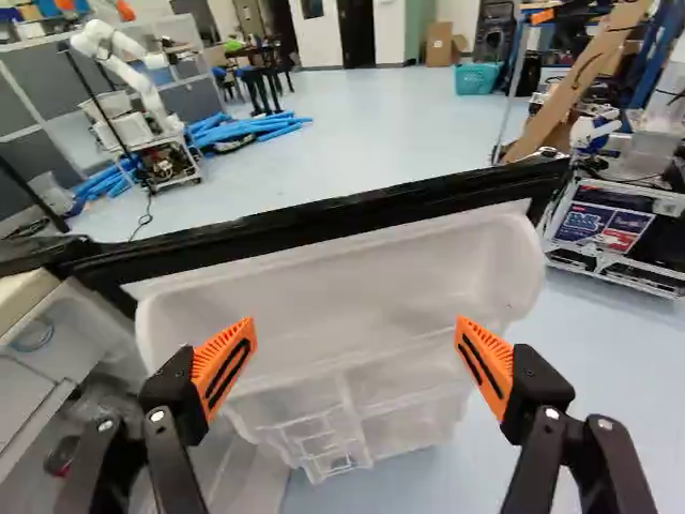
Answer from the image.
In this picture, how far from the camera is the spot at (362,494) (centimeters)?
67.6
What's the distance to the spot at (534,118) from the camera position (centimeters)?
161.9
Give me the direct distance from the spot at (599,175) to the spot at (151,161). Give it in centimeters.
290.8
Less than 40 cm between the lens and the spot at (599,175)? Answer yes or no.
no
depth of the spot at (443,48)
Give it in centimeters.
480.1
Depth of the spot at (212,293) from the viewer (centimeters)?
26.0
